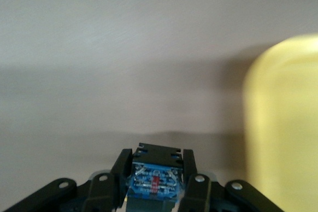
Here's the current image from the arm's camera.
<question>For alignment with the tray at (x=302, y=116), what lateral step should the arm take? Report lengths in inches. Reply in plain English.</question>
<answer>Relative to the jaws, the side-to-side position of the tray at (x=302, y=116) is 5.0 in right.</answer>
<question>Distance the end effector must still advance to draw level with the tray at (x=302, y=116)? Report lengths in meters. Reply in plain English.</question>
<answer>Measured along the approach axis, the fingertips are short of the tray at (x=302, y=116) by 0.026 m.</answer>
